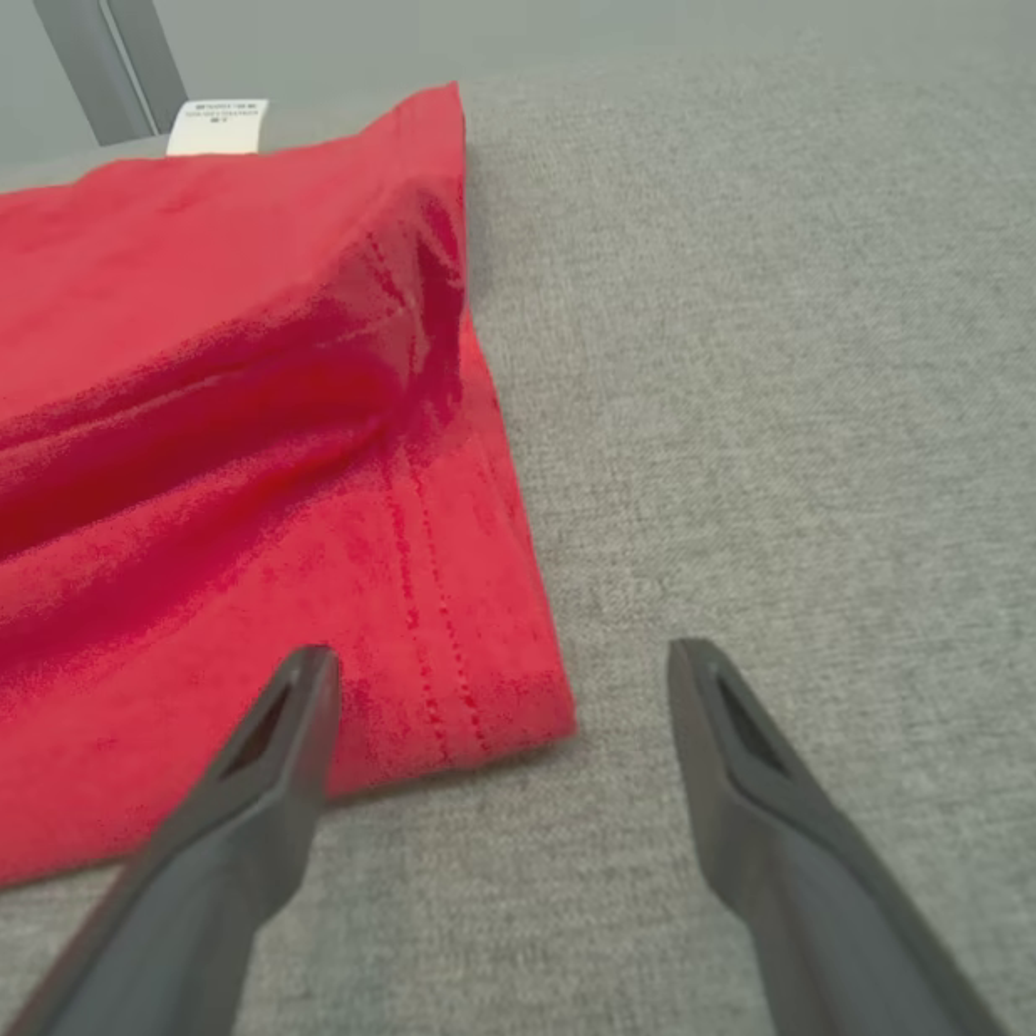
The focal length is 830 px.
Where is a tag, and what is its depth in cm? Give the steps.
Position in the image: (215, 123)
Edges: (172, 129), (260, 127)
Apparent size = √((260 − 172)² + (129 − 127)²) = 88 px
Actual size ≈ 2.8 cm
Depth = focal length × actual size / apparent size = 830 × 2.8 / 88 = 26.4 cm
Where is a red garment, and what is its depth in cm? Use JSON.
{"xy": [89, 421], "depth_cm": 14.0}
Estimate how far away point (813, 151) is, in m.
0.21
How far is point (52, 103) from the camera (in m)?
0.57
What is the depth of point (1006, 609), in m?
0.12
